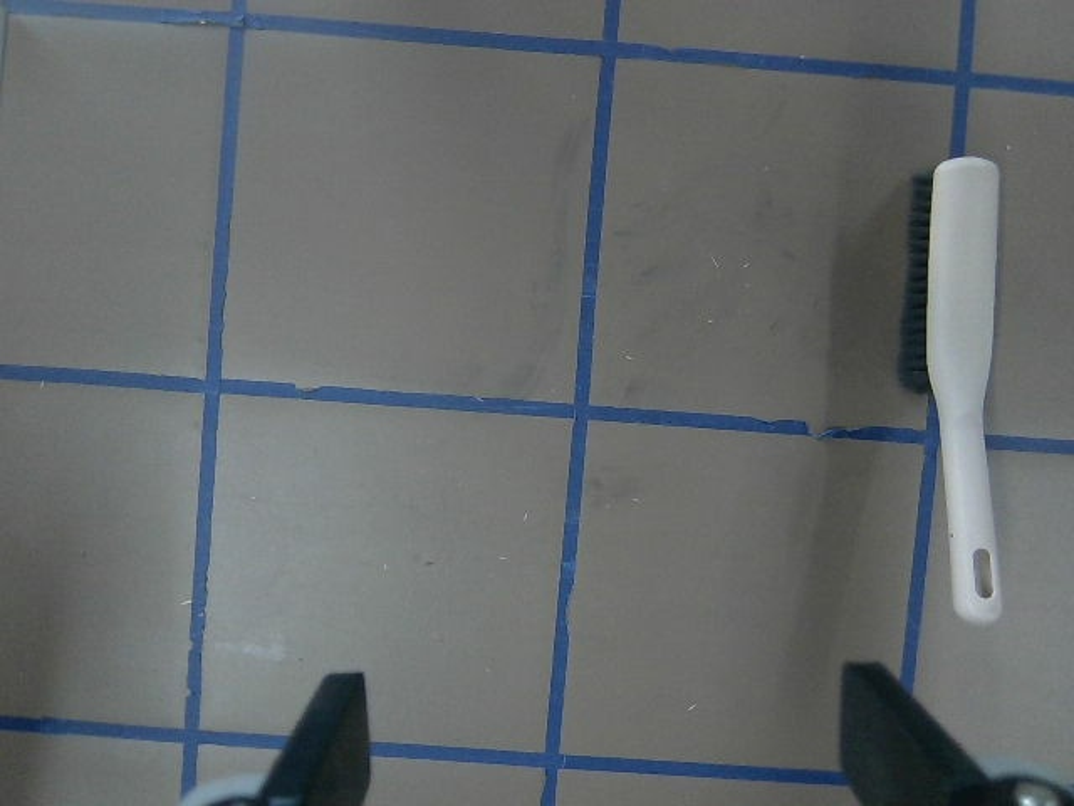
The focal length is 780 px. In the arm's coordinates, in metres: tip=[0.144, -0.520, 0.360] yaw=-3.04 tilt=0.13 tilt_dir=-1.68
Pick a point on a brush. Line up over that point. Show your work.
Brush: pixel (964, 370)
Going straight down, the gripper lands at: (550, 503)
Gap right in the picture ≈ 0.247 m
Gap up in the picture ≈ 0.079 m
Picture right, in the arm's axes = (cos(yaw), sin(yaw)) = (cos(-3.04), sin(-3.04)) = (-0.995, -0.101)
Picture up, in the arm's axes = (-sin(yaw), cos(yaw)) = (0.101, -0.995)
Move = gap right * picture right + gap up * picture up = 0.247 * (-0.995, -0.101) + 0.079 * (0.101, -0.995) = (-0.238, -0.104) m
Target = tip + move = (0.144, -0.520) + (-0.238, -0.104) = (-0.094, -0.624) m
Distance to move = sqrt((-0.238)^2 + (-0.104)^2) = 0.260 m
Lined up already (within 0.02 m)? 0.260 >= 0.02, so no
